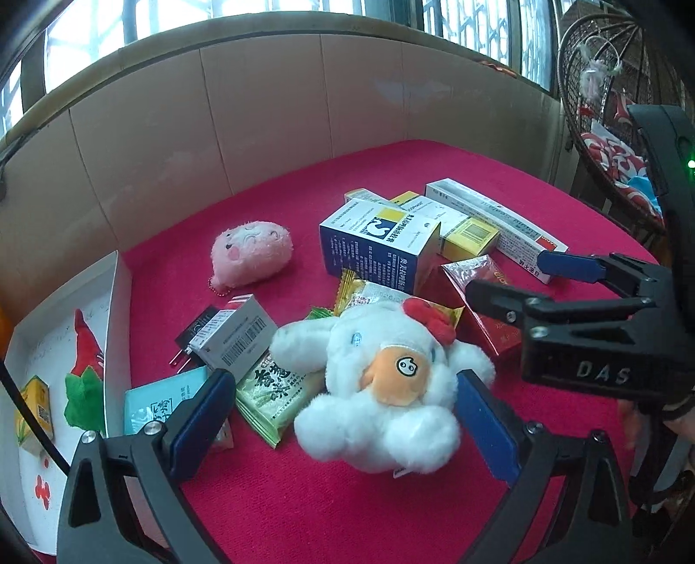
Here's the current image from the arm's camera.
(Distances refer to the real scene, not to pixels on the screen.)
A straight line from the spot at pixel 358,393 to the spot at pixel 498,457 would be 5.9 centimeters long.
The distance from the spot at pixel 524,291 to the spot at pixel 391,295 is 8.6 centimeters.
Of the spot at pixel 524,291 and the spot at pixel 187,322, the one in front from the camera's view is the spot at pixel 524,291.
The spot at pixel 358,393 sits 10.2 centimeters from the camera.
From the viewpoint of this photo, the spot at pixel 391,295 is 17.0 centimeters away.
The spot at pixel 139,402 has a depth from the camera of 12.3 centimeters.
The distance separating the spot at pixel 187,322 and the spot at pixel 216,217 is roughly 18.7 centimeters.
